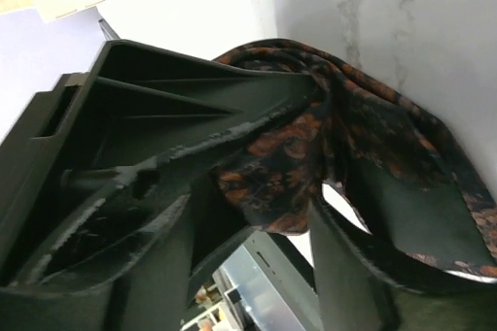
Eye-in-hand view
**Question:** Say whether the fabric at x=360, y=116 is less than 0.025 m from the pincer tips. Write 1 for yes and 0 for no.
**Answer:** 0

